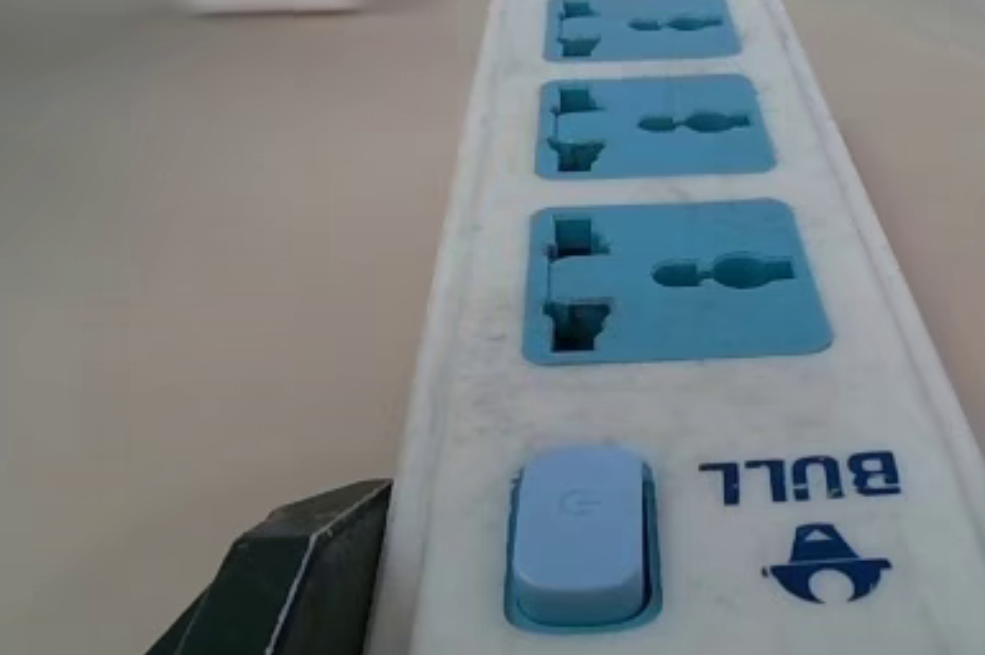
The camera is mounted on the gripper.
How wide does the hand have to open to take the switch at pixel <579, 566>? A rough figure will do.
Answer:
approximately 10 mm
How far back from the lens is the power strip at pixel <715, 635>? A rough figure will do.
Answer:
approximately 76 mm
